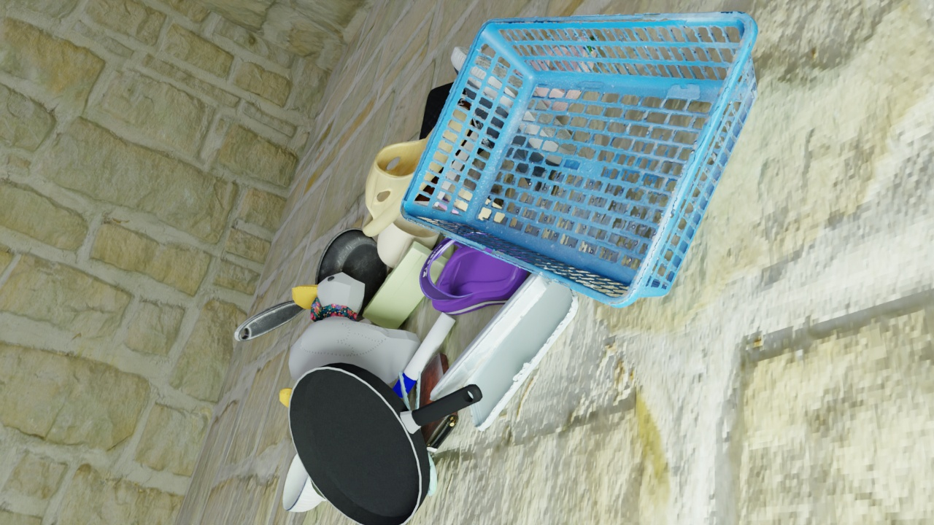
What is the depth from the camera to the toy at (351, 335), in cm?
103.0
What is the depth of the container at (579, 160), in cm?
68.1
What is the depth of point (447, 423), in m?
0.890
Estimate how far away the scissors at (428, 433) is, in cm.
86.5
